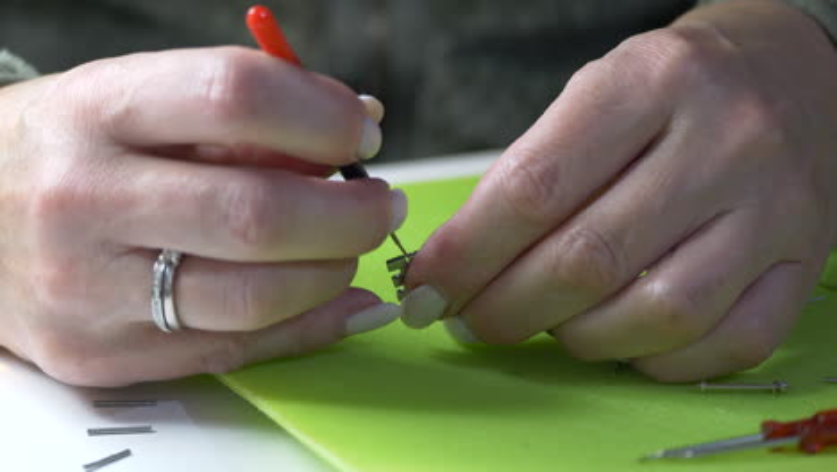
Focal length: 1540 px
1. length the silver ring at (165, 290) please
I need it in cm. Roughly is fine.
2
2. what's the real distance the silver ring at (165, 290) to the red handled tool at (287, 52)
I need it in cm. Roughly is fine.
7
